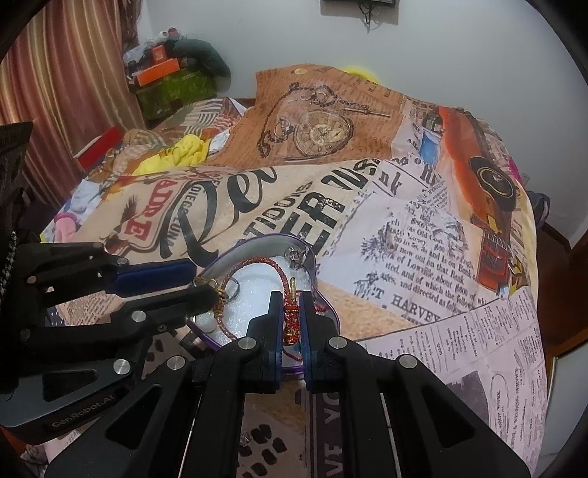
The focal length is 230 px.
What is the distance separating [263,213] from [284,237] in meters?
0.061

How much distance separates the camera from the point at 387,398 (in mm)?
63

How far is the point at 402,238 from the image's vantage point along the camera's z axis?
0.652 feet

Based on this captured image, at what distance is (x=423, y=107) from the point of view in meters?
0.501

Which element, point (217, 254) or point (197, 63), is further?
point (197, 63)

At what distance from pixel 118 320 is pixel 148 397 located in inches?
1.75

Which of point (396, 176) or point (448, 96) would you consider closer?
point (396, 176)

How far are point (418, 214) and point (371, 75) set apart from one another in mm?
1212

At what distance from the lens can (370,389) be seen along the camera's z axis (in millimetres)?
55

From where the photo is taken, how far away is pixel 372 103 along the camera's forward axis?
0.439 metres

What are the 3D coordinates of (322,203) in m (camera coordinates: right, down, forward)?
(0.035, -0.039, 0.220)

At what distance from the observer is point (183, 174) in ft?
1.120

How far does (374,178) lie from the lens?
0.848 ft

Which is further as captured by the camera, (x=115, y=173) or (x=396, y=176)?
(x=115, y=173)

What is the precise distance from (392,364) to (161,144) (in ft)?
3.181

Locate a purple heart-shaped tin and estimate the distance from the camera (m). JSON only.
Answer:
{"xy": [257, 244], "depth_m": 0.170}

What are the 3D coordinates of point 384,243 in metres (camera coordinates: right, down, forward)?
(0.091, 0.000, 0.198)

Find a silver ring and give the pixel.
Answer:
(297, 253)

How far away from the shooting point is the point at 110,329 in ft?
0.224
